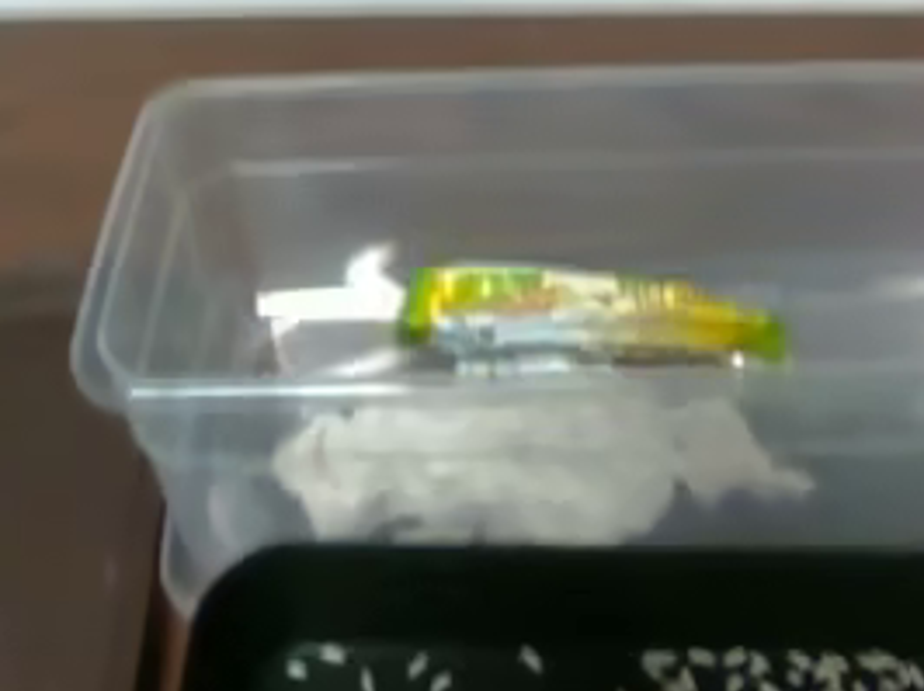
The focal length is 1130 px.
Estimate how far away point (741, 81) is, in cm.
37.3
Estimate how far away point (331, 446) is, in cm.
30.3
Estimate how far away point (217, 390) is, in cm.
27.4
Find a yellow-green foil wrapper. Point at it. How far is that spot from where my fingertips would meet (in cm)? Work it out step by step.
Where the fingertips would meet: pixel (453, 634), depth ~ 9.5 cm
Yellow-green foil wrapper: pixel (484, 310), depth ~ 39.1 cm
Forward = object depth - fingertip depth = 39.1 - 9.5 = 29.6 cm
Right of the fingertips ~ 1.0 cm
Down from the fingertips ~ -0.4 cm
Straight-line distance = sqrt(forward**2 + right**2 + down**2) = sqrt(29.6**2 + 1.0**2 + (-0.4)**2) = 29.6 cm
